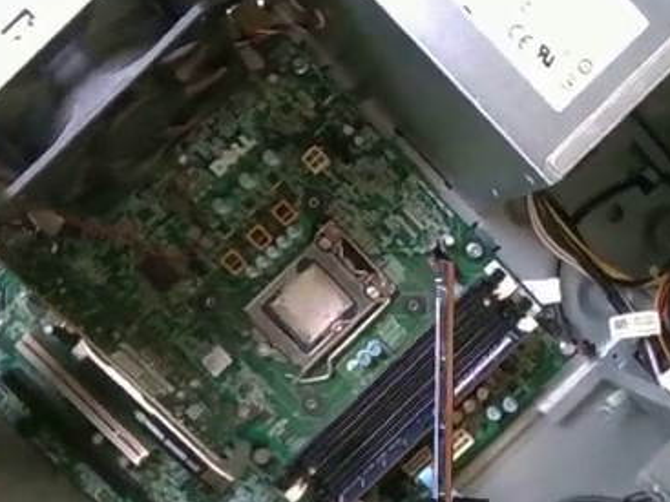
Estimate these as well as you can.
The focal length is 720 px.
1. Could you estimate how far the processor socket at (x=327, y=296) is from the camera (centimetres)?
Approximately 37.5 centimetres
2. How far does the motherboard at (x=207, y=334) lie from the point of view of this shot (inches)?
Approximately 14.9 inches
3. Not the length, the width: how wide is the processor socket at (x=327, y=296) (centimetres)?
Approximately 6.7 centimetres
